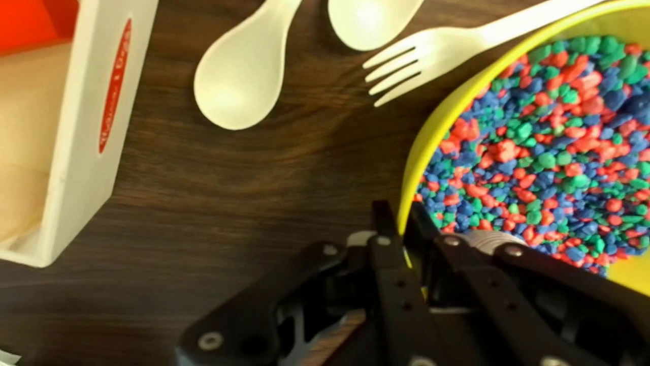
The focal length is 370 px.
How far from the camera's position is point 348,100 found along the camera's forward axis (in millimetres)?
193

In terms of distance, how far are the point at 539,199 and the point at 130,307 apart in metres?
0.246

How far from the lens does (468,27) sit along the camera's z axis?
0.188 meters

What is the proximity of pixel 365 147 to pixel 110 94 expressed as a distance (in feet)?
0.401

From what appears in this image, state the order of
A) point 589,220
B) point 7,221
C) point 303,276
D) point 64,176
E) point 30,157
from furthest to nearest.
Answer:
point 589,220 > point 30,157 > point 7,221 > point 64,176 > point 303,276

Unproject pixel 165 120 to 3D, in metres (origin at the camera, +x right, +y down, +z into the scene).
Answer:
(-0.080, -0.032, 0.185)

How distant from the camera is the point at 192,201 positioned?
0.672ft

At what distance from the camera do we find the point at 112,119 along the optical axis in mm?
156

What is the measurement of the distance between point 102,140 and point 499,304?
0.505 feet

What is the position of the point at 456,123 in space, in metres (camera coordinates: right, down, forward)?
(0.063, -0.030, 0.183)

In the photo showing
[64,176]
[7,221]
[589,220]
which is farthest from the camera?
[589,220]

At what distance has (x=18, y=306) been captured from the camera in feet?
0.703

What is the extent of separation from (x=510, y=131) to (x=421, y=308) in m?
0.139

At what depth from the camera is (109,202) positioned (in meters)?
0.198

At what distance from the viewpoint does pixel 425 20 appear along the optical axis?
183 mm

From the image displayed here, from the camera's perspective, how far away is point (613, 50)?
0.561 ft

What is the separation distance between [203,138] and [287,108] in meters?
0.046

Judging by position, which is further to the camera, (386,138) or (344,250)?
(386,138)

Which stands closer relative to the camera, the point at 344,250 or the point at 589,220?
the point at 344,250

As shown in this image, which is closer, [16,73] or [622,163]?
[16,73]

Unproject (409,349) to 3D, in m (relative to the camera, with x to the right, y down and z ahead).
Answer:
(0.016, 0.032, 0.072)

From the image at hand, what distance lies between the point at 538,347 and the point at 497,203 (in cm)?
14.5

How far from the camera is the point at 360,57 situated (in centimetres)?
18.5
